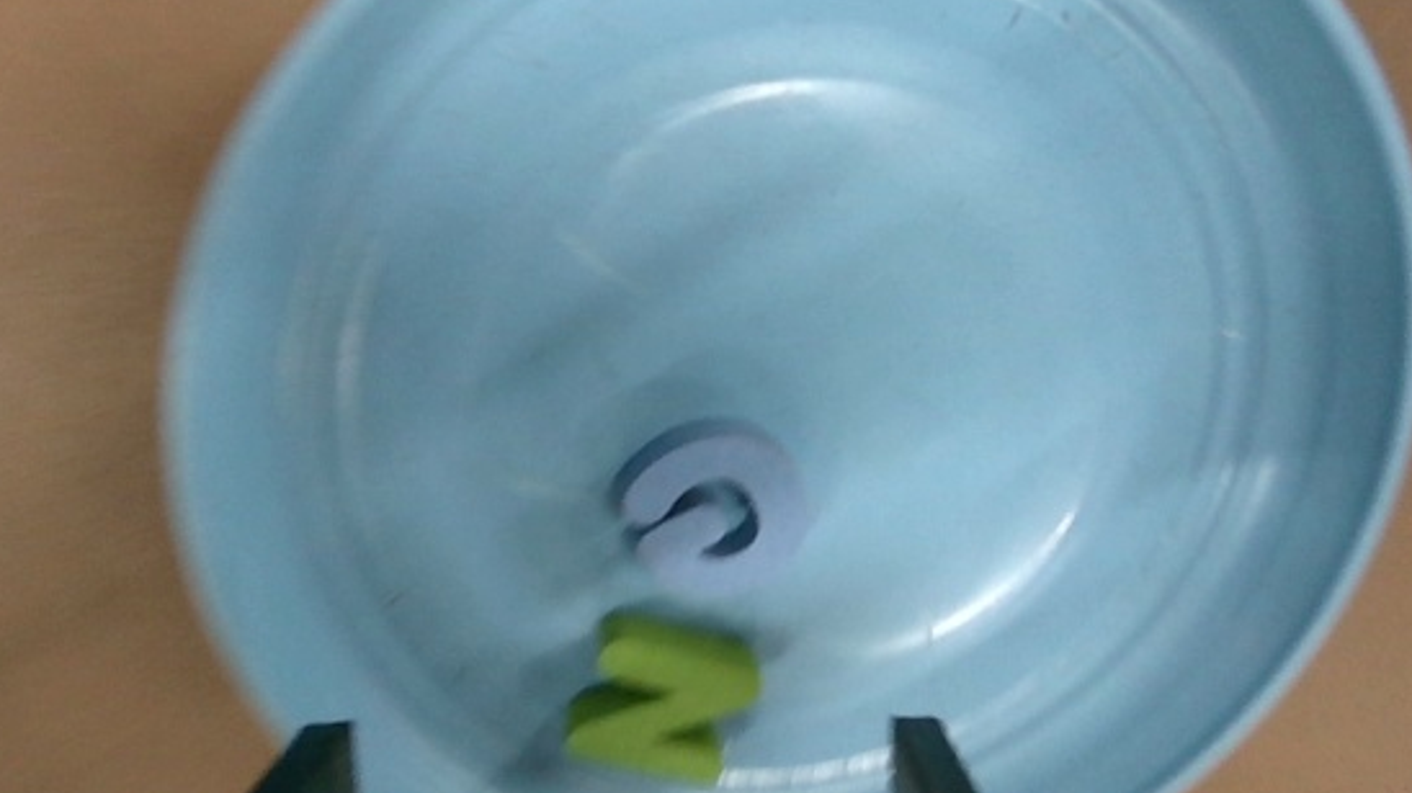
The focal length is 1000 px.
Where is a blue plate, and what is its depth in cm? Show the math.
Location: (874, 114)
Endpoints: (201, 597), (1391, 104)
Size in the image = sqrt((1391 - 201)**2 + (597 - 104)**2) = 1288 px
Real size ~ 20.2 cm
Depth = focal length * real size / size in the image = 1000 * 20.2 / 1288 = 15.7 cm
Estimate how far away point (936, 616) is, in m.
0.188
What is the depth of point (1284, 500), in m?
0.174
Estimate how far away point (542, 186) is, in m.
0.156
